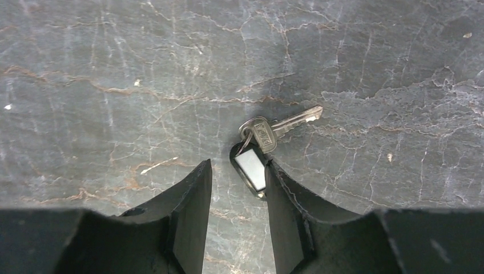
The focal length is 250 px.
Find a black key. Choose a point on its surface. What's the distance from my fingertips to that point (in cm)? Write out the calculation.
Where the fingertips would meet: pixel (238, 165), depth: about 15.0 cm
Black key: pixel (249, 162), depth: about 16.4 cm
Forward = object depth - fingertip depth = 16.4 - 15.0 = 1.4 cm
Right of the fingertips: about 0.7 cm
Down from the fingertips: about 0.0 cm
Distance = sqrt(forward^2 + right^2 + down^2) = sqrt(1.4^2 + 0.7^2 + 0.0^2) = 1.6 cm
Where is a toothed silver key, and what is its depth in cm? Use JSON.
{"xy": [267, 132], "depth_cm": 15.8}
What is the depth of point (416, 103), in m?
0.141
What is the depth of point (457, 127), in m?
0.143
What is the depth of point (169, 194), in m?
0.093
